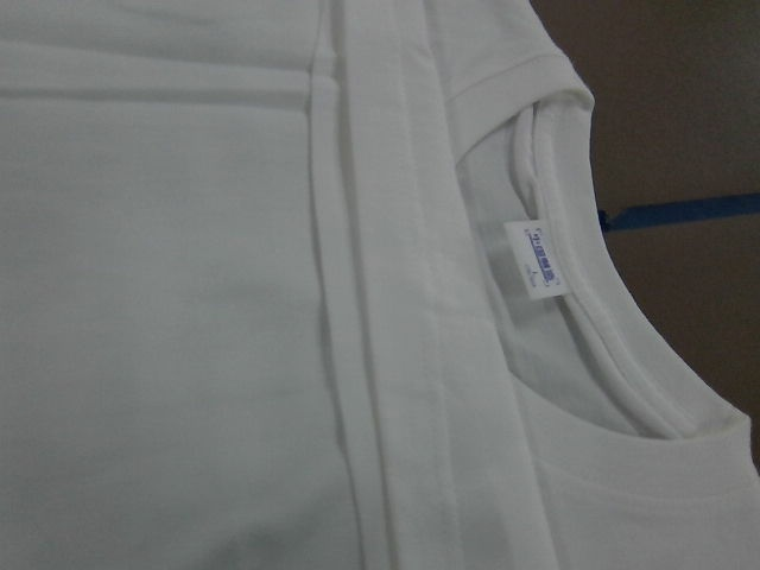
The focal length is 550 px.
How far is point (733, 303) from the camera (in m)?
0.235
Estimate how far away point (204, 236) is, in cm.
17.3
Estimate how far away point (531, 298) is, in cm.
19.7
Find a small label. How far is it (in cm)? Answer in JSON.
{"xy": [531, 246], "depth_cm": 20.5}
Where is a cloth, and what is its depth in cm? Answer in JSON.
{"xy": [280, 356], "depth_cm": 16.7}
